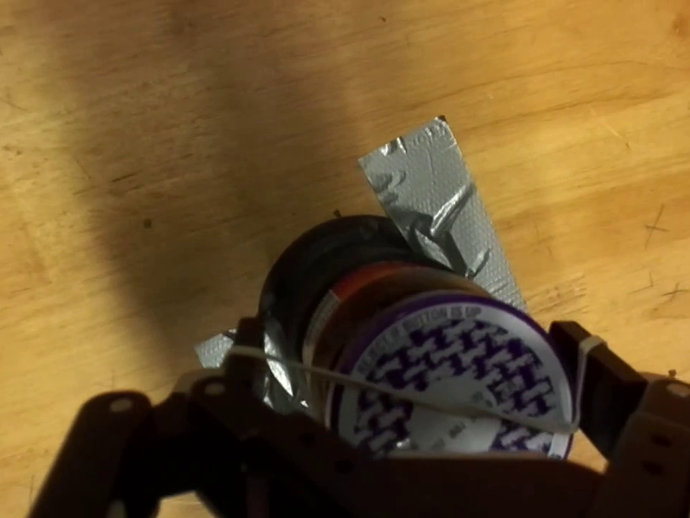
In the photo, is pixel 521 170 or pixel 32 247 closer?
pixel 32 247

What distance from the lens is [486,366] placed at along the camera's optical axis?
0.151 metres

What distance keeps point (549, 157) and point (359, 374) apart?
0.192m

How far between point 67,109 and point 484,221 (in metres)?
0.213

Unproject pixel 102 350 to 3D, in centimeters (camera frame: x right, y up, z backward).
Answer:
(-12.1, -4.6, -25.6)

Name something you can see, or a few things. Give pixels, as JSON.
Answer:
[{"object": "pale rubber band", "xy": [392, 392]}]

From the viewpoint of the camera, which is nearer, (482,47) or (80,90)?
(80,90)

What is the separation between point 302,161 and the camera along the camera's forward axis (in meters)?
0.261

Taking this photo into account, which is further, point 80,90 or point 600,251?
point 600,251

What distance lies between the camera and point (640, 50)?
28.6cm

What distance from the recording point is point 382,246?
0.251 m

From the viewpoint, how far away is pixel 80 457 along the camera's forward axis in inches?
3.47

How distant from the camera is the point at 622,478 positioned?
0.084 m

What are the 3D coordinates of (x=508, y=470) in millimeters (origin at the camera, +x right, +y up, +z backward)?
(28, -37, -95)

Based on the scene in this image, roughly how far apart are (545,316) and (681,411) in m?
0.190

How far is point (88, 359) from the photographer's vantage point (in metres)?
0.255

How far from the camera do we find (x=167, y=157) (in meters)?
0.249

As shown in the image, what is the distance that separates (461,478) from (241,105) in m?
0.207
